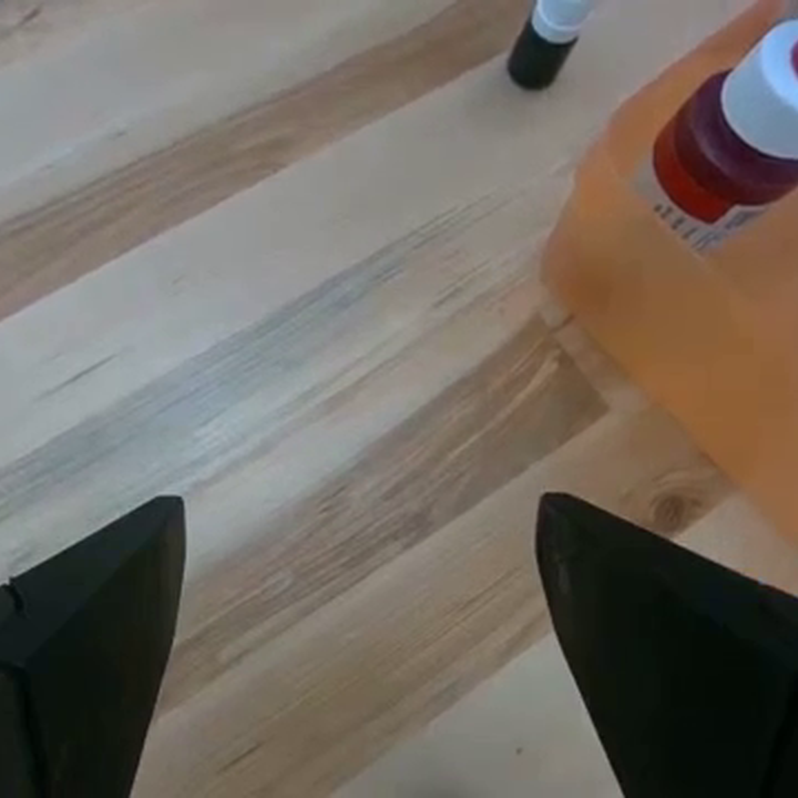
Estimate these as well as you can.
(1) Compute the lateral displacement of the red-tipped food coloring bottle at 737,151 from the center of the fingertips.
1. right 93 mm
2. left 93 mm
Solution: 1. right 93 mm
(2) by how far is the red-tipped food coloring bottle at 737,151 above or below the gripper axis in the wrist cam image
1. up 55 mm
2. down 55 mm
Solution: 1. up 55 mm
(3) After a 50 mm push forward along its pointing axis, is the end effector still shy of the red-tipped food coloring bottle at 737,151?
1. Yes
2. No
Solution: 1. Yes
